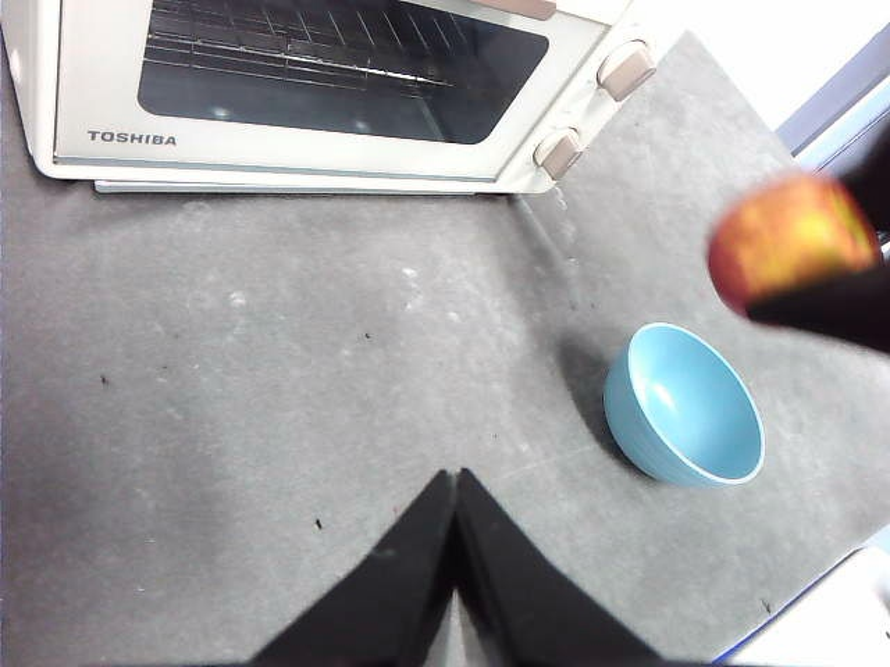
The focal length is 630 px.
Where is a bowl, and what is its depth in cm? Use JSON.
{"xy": [684, 406], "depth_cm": 48.9}
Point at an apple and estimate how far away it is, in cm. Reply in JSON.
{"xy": [796, 250], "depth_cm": 20.6}
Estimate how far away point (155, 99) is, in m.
0.308
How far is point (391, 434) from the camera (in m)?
0.367
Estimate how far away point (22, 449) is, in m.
0.272
